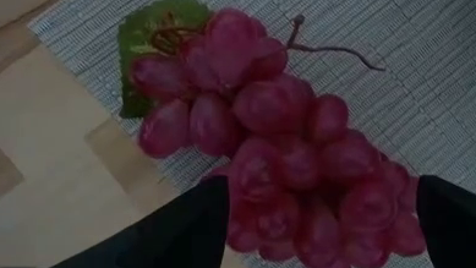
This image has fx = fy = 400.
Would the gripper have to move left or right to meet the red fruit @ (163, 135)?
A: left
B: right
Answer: A
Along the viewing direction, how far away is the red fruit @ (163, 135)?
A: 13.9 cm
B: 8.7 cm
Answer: A
